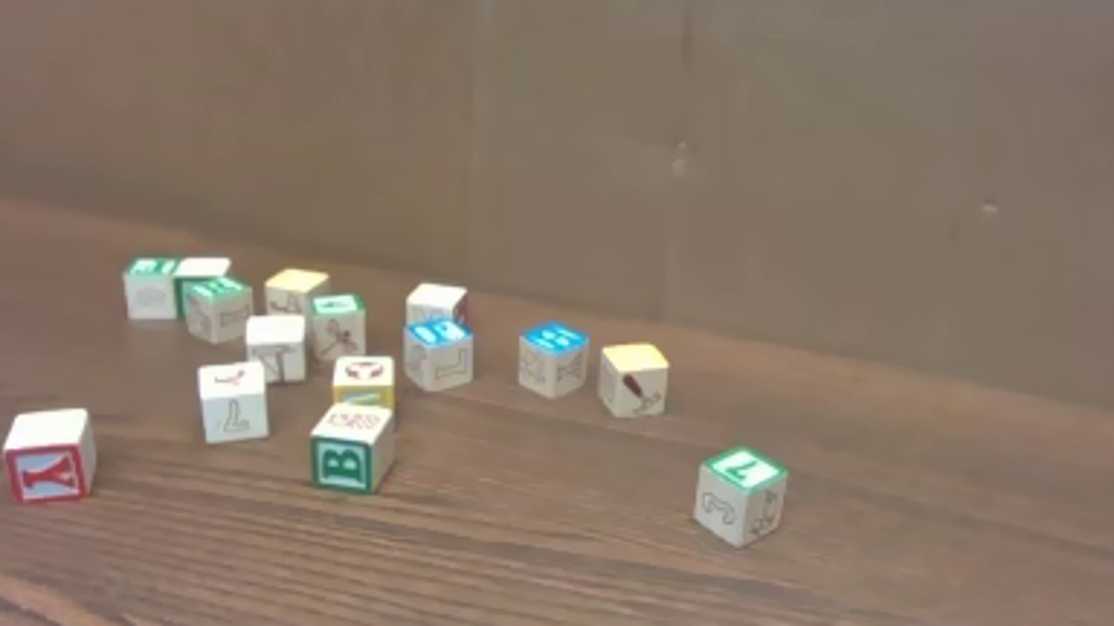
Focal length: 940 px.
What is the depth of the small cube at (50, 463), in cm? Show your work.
True span ≈ 3.9 cm
Opposite edges: (46, 413), (53, 500)
Span in the image = √((53 - 46)² + (500 - 413)²) = 87 px
Depth = focal length · true span / span in the image = 940 · 3.9 / 87 = 42.1 cm
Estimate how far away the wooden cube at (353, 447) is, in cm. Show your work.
True span ≈ 4.0 cm
Opposite edges: (353, 407), (353, 491)
Span in the image = 491 - 407 = 84 px
Depth = focal length · true span / span in the image = 940 · 4.0 / 84 = 44.8 cm
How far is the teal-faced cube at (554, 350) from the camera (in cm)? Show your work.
True span ≈ 4.2 cm
Opposite edges: (554, 323), (554, 395)
Span in the image = 395 - 323 = 72 px
Depth = focal length · true span / span in the image = 940 · 4.2 / 72 = 54.8 cm
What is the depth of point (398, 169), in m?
0.689
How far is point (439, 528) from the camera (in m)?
0.422
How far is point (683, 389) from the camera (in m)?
0.564
